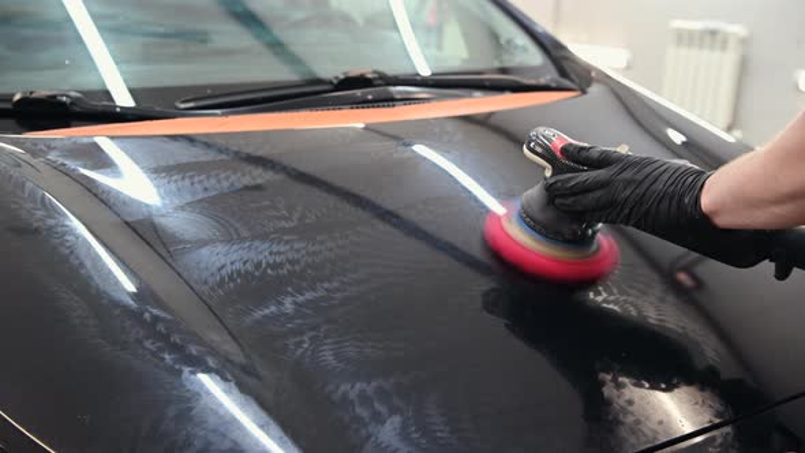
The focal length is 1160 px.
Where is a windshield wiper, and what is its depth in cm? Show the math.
Position in the image: (374, 82)
Edges: (175, 104), (573, 85)
Size in the image = √((573 − 175)² + (104 − 85)²) = 398 px
Physical size ≈ 62.2 cm
Distance from the camera = focal length × physical size ÷ size in the image = 1160 × 62.2 ÷ 398 = 181.3 cm
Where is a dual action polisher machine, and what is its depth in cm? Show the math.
Position in the image: (550, 225)
Edges: (528, 135), (568, 283)
Size in the image = √((568 − 528)² + (283 − 135)²) = 153 px
Physical size ≈ 18.4 cm
Distance from the camera = focal length × physical size ÷ size in the image = 1160 × 18.4 ÷ 153 = 139.5 cm
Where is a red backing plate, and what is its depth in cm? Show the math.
Position in the image: (551, 262)
Edges: (486, 240), (613, 269)
Size in the image = √((613 − 486)² + (269 − 240)²) = 130 px
Physical size ≈ 15.5 cm
Distance from the camera = focal length × physical size ÷ size in the image = 1160 × 15.5 ÷ 130 = 138.3 cm
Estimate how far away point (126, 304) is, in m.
1.243
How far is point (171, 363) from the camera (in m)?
1.193
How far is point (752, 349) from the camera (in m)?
1.318
